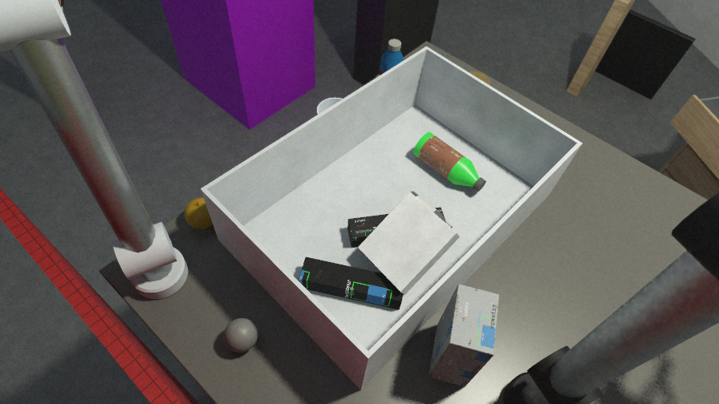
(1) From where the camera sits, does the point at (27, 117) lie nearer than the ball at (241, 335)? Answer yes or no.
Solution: No
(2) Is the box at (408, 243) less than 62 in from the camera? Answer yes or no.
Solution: Yes
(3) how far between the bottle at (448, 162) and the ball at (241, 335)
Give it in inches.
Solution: 21.6
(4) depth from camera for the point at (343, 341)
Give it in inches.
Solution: 27.4
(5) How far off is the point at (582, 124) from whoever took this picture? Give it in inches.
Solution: 101.3
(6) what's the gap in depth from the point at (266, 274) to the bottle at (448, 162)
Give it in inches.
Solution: 8.2
